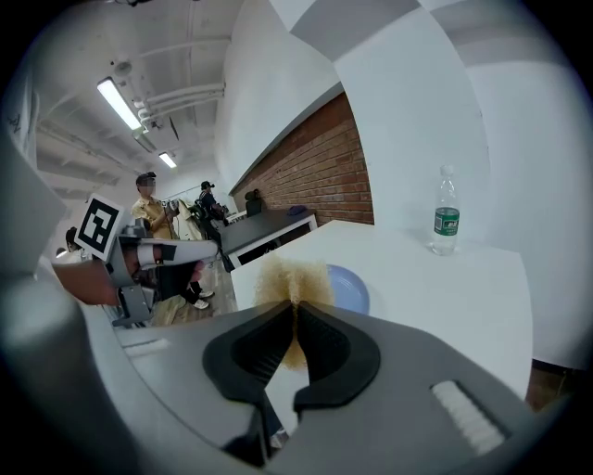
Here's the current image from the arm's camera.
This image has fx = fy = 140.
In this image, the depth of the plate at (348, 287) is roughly 11 in.
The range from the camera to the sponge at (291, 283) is 5 in.
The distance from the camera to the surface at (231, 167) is 102 in.
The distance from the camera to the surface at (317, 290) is 4 in.
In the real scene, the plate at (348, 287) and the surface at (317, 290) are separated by 8 in, point to point.
